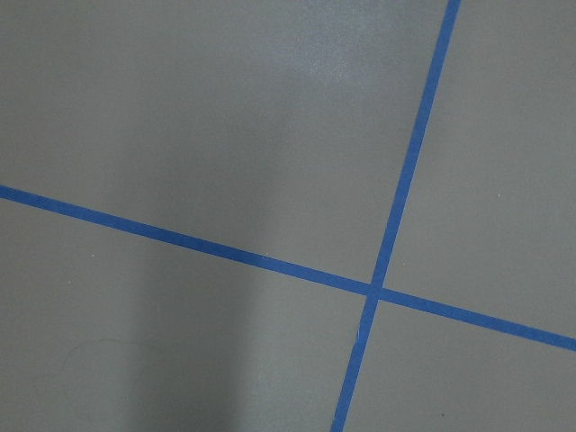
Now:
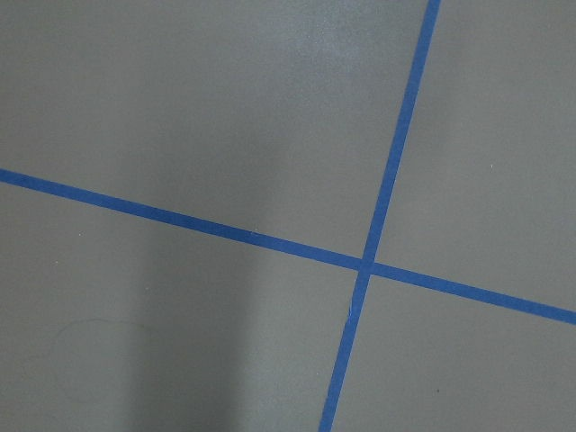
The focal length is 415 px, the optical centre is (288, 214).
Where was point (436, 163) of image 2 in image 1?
[444, 191]
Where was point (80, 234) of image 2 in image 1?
[93, 255]
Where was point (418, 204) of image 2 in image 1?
[426, 231]
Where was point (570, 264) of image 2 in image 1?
[573, 292]
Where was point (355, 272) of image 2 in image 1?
[364, 297]
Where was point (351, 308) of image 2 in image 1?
[359, 332]
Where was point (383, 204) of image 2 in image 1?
[392, 231]
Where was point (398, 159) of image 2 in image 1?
[407, 187]
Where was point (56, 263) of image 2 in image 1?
[69, 283]
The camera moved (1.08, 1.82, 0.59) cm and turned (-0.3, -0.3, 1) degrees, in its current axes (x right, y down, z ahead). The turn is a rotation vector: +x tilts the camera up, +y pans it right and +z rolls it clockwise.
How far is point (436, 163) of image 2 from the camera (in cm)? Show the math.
Match in image 1: (444, 191)
Lens distortion: small
With the camera's turn undone = (444, 191) rotated by (0.3, 0.3, -1) degrees = (446, 186)
Shift in y = 186 - 163 = 23 px
Pixels from centre = 186 - 214 = -28 px
Depth = (focal length * move down - pixels from centre * move ahead) / shift = (415 * 1.82 - (-28) * 0.59) / 23 = (755.3 - (-16.52)) / 23 = 771.82 / 23 = 33.6 cm
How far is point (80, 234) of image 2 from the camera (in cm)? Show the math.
Match in image 1: (93, 255)
Lens distortion: small
With the camera's turn undone = (93, 255) rotated by (0.3, 0.3, -1) degrees = (96, 256)
Shift in y = 256 - 234 = 22 px
Pixels from centre = 256 - 214 = 42 px
Depth = (focal length * move down - pixels from centre * move ahead) / shift = (415 * 1.82 - 42 * 0.59) / 22 = (755.3 - 24.78) / 22 = 730.52 / 22 = 33.2 cm
